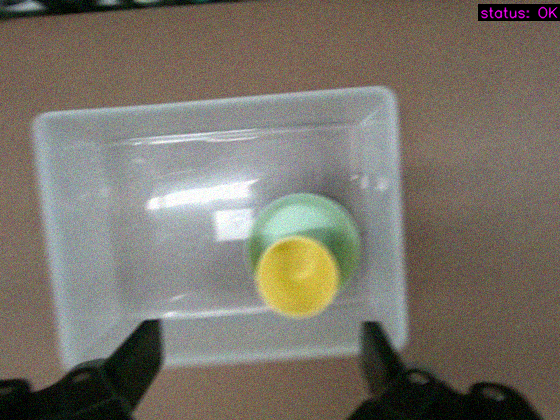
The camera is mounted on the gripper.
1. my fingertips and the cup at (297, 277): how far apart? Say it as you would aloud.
one hundred ninety-two millimetres
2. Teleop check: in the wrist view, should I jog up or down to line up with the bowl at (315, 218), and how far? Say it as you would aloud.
thirty-eight millimetres up
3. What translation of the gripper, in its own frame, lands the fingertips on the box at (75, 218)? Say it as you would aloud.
two hundred millimetres to the left / forty-two millimetres up / one hundred eighty-one millimetres forward
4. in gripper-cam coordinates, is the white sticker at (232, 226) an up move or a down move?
up
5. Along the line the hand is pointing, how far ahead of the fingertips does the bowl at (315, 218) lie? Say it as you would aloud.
two hundred sixteen millimetres
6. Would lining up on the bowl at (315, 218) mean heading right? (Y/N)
Y
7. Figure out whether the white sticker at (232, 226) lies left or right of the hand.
left
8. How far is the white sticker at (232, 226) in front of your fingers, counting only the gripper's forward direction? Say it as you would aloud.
two hundred forty-two millimetres
